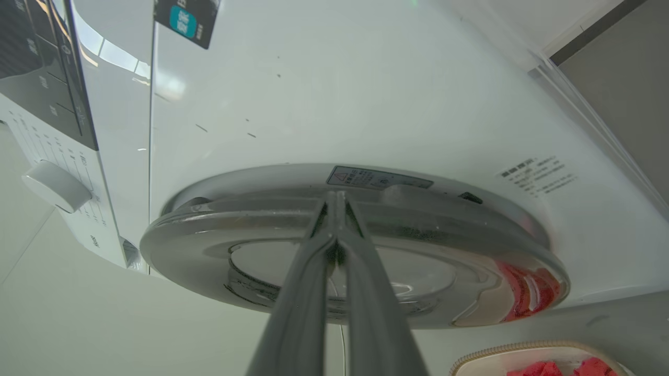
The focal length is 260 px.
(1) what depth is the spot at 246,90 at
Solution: 14.9 cm
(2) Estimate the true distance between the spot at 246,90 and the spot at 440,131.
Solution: 11.9 cm
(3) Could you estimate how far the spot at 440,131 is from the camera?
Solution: 16.3 cm
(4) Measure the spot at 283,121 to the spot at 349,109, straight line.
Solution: 4.3 cm
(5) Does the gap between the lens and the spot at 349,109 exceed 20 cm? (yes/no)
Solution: no
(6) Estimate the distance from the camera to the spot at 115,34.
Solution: 13.0 cm
